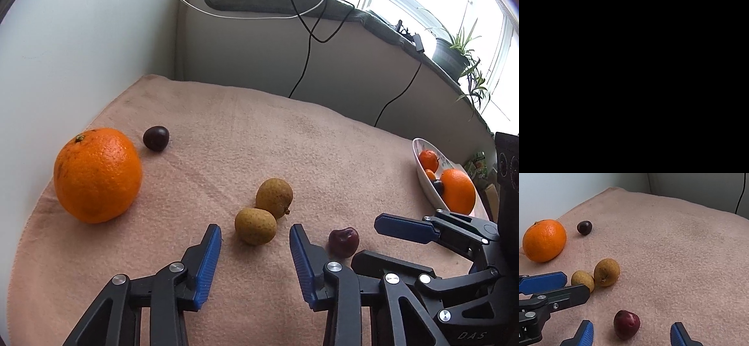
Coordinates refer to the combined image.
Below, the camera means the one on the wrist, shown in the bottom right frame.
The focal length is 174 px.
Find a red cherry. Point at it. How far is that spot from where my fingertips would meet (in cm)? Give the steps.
Where the fingertips would meet: pixel (631, 329), depth ≈ 12.9 cm
Red cherry: pixel (626, 324), depth ≈ 13.4 cm
Ahead = object depth - fingertip depth = 13.4 - 12.9 = 0.5 cm
Right of the fingertips ≈ -0.4 cm
Down from the fingertips ≈ -0.2 cm
Total distance = √(ahead² + right² + down²) = √(0.5² + (-0.4)² + (-0.2)²) = 0.7 cm
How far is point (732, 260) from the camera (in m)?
0.166
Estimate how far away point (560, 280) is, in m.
0.183
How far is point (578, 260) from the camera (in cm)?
22.6
